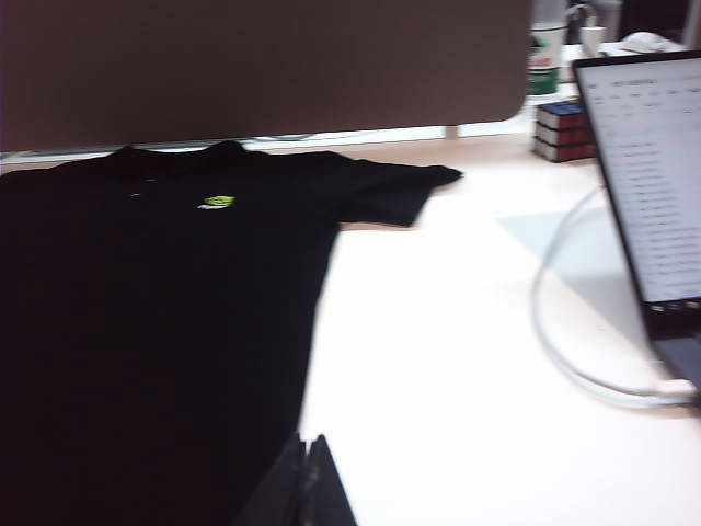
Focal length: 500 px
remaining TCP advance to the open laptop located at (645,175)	245 millimetres.
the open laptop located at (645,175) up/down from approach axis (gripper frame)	40 millimetres down.
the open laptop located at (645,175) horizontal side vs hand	Right.
